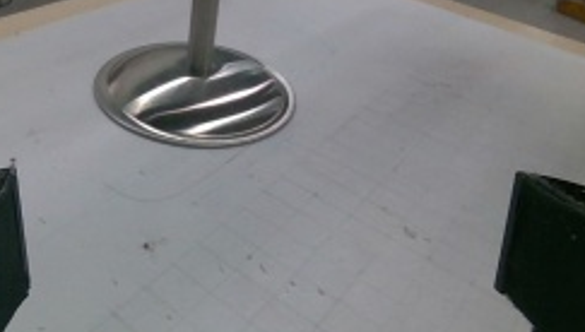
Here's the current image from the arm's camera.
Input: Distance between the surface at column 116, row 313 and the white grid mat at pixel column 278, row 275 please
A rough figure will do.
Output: 3 inches
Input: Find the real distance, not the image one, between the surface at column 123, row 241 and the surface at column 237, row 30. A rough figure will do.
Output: 11 inches
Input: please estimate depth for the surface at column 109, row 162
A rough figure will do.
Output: 12 inches
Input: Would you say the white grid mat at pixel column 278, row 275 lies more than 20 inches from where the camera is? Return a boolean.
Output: false
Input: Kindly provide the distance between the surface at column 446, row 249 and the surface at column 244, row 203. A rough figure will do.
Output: 5 inches
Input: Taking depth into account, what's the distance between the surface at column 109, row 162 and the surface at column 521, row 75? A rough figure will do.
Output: 15 inches
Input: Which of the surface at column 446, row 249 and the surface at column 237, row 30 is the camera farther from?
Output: the surface at column 237, row 30
